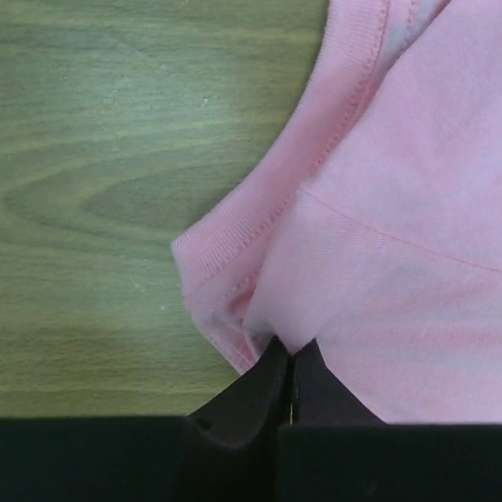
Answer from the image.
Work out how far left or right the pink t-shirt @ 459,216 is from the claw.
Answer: 5.1 cm to the right
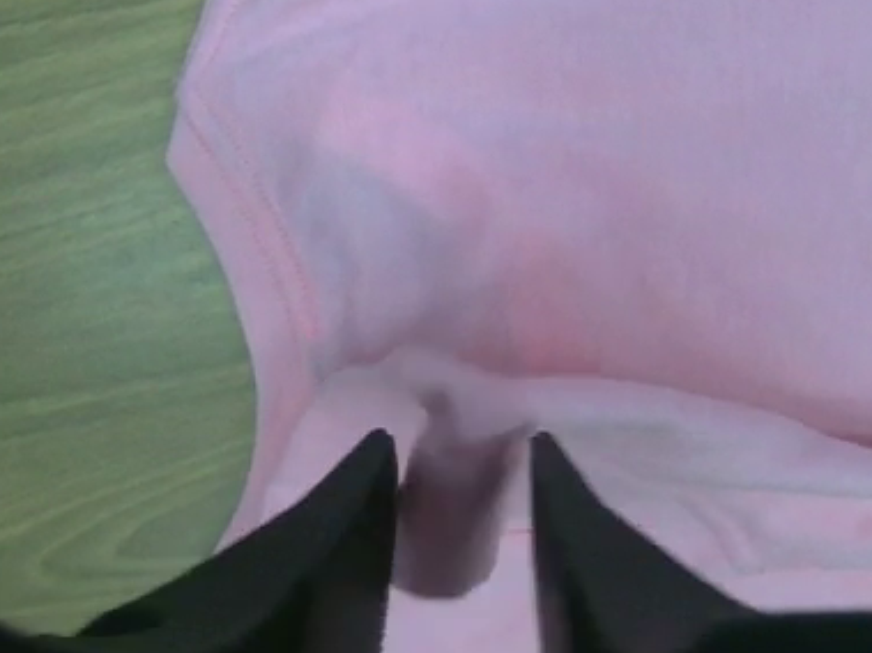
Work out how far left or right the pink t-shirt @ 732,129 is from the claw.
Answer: 7.4 cm to the right
